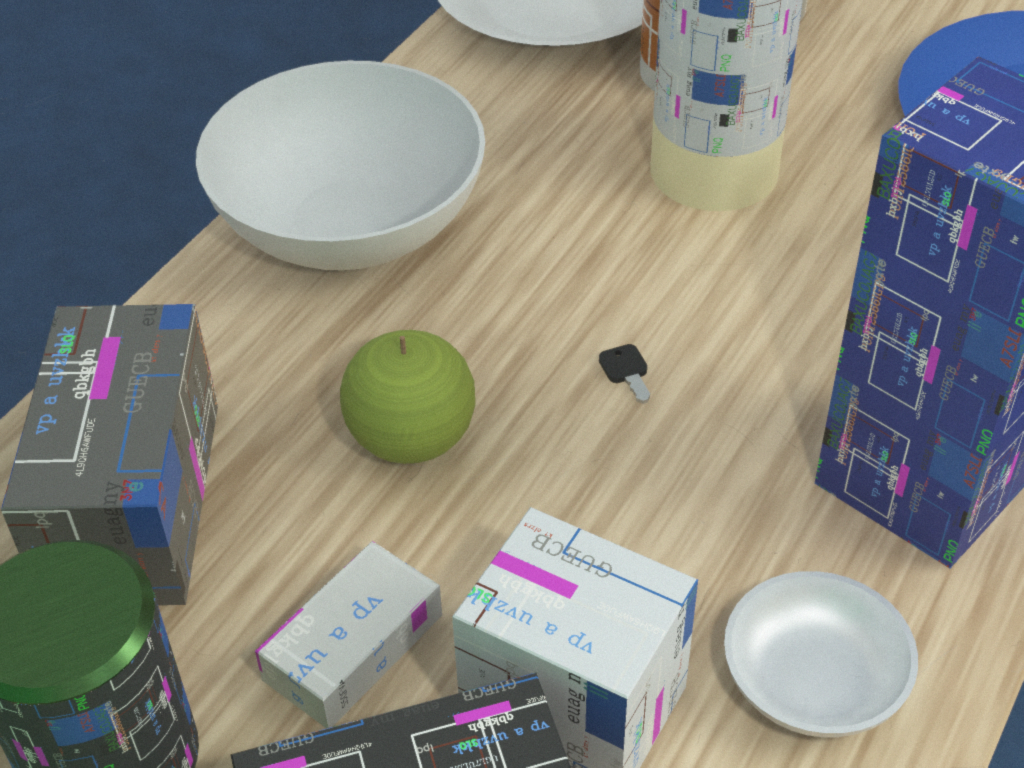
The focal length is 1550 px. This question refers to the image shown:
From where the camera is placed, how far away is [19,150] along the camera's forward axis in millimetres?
2062

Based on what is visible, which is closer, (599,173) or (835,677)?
(835,677)

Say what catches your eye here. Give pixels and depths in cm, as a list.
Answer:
- key (626, 369): 81.0 cm
- bowl (821, 653): 68.8 cm

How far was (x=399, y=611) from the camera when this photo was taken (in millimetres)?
683

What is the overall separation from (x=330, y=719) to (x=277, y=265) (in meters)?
0.302

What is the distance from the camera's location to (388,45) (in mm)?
2212

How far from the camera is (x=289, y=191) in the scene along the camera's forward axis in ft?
2.988

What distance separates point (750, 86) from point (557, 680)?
14.88 inches

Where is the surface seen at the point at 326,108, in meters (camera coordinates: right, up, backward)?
(-0.110, 0.164, -0.923)

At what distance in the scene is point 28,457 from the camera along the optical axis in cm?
68.3

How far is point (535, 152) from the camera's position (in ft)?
3.086

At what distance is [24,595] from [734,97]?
461 mm

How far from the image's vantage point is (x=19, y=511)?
66.5 cm

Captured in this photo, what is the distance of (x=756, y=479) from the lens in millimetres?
762

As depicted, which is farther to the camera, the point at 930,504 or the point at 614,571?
the point at 930,504

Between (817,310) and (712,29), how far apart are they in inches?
6.32

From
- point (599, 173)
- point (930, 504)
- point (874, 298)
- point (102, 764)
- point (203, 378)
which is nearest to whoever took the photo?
point (102, 764)

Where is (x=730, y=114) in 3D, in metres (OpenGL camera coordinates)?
(0.119, 0.147, -0.850)
